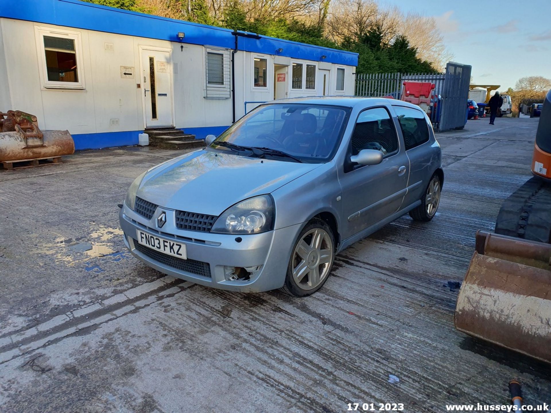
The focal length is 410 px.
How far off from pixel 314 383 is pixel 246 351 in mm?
545

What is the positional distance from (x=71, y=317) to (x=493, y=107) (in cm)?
2816

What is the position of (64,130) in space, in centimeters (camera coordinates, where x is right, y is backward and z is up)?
(-497, -966, 178)

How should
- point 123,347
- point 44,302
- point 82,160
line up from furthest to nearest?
point 82,160, point 44,302, point 123,347

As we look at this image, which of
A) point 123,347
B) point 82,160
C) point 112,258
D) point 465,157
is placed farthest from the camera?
point 465,157

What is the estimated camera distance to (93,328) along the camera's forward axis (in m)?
3.07

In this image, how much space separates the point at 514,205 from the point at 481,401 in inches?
70.0

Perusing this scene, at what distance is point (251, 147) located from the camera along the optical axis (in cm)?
419

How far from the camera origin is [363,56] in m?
28.7

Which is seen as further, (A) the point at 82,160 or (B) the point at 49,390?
(A) the point at 82,160

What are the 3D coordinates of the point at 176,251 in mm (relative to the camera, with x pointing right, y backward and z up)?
(-770, -3182, -349)

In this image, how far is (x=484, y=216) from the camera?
6.14m

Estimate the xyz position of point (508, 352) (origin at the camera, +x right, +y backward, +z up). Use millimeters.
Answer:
(1631, -2865, -1023)

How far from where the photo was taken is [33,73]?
10.5m

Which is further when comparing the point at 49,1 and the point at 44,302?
the point at 49,1

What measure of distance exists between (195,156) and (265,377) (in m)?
2.48

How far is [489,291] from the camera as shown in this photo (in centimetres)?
264

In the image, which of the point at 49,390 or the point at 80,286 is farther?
the point at 80,286

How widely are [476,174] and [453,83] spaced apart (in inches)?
474

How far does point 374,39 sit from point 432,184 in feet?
97.6

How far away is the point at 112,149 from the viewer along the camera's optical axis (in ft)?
40.1

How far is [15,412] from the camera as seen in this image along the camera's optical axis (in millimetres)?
2248

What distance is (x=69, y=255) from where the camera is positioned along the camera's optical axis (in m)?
4.41
